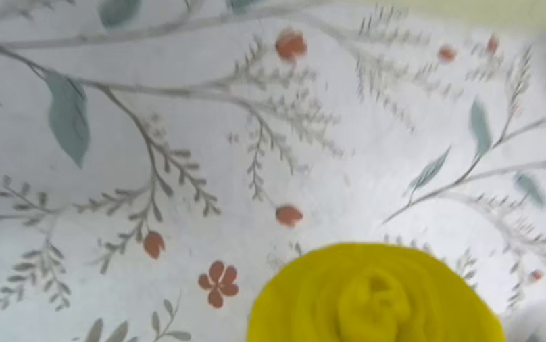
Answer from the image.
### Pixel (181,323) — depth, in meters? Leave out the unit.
0.203

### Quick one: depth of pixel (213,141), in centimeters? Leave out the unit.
21.0

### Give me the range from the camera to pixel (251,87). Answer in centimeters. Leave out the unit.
21.2

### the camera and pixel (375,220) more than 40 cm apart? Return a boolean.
false

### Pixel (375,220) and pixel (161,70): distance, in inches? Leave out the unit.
4.5

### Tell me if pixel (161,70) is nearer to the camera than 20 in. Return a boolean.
true

